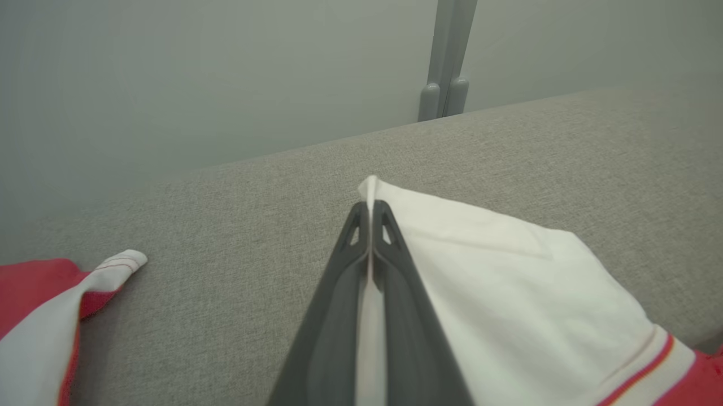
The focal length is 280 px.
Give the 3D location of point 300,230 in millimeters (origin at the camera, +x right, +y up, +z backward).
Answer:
(-43, -26, -199)

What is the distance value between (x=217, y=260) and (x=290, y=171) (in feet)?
0.315

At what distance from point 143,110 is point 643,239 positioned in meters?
0.637

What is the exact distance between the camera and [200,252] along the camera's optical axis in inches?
7.52

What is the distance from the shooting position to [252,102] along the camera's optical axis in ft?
1.605

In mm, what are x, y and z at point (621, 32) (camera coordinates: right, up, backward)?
(571, 356, -569)

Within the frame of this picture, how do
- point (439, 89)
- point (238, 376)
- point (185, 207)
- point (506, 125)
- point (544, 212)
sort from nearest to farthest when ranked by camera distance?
point (238, 376) < point (544, 212) < point (185, 207) < point (506, 125) < point (439, 89)

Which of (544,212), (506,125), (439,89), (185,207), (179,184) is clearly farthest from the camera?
(439,89)

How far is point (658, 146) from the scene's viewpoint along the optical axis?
237 millimetres

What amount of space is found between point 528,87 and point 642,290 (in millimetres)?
603

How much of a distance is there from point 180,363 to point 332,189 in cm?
14.6

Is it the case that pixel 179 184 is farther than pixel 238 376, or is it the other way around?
pixel 179 184

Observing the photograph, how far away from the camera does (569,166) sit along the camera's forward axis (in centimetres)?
22.6

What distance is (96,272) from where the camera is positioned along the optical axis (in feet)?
0.518

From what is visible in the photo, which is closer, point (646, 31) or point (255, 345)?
point (255, 345)

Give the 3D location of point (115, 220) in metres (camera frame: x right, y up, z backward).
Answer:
(-0.203, -0.021, -0.222)

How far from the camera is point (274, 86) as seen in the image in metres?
0.478

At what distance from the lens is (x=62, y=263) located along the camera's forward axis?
7.07 inches

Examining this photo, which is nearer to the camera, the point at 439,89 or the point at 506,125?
the point at 506,125

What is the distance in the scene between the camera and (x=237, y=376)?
0.463ft

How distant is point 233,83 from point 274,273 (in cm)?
39.7

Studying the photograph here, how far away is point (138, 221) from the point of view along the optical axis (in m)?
0.218

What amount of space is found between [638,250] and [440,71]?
464 mm
